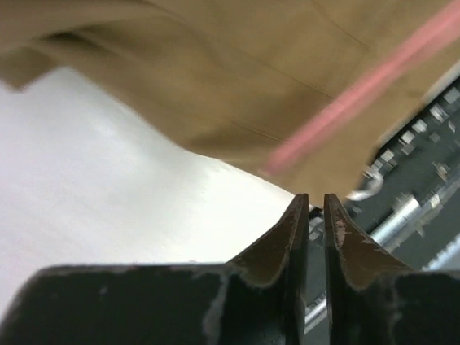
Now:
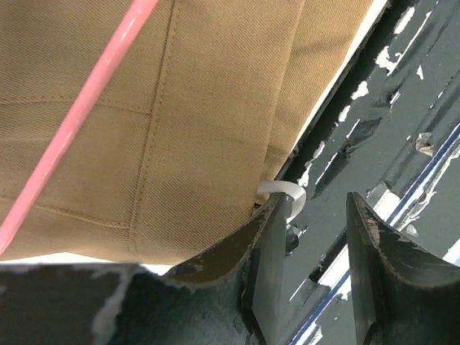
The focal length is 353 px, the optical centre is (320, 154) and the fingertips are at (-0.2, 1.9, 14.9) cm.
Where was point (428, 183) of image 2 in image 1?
[441, 199]
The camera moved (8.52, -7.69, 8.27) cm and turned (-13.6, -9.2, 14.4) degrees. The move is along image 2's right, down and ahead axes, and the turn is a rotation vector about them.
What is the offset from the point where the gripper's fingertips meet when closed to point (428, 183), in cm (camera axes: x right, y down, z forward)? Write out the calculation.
Same point in image 1: (441, 199)
Lens distortion: small
With the camera's turn undone = (441, 199) rotated by (13.6, 9.2, -14.4) degrees = (507, 74)
Shift in y = 74 − 183 = -109 px
Pixels from centre = 74 − 154 = -80 px
Depth = (focal length × move down − pixels from centre × move ahead) ÷ shift = (353 × (-7.69) − (-80) × 8.27) ÷ (-109) = (-2714.57 − (-661.6)) ÷ (-109) = -2052.97 ÷ (-109) = 18.8 cm
Right of the camera = (x − centre x) × depth ÷ focal length = (428 − 320) × 18.8 ÷ 353 = 5.8 cm
Down from the camera = (y − centre y) × depth ÷ focal length = (183 − 154) × 18.8 ÷ 353 = 1.5 cm
From the fingertips = (right, down, depth) − fingertips = (5.8, 1.5, 18.8) − (-0.2, 1.9, 14.9) = (6.0, -0.4, 3.9) cm
Between the fingers? no
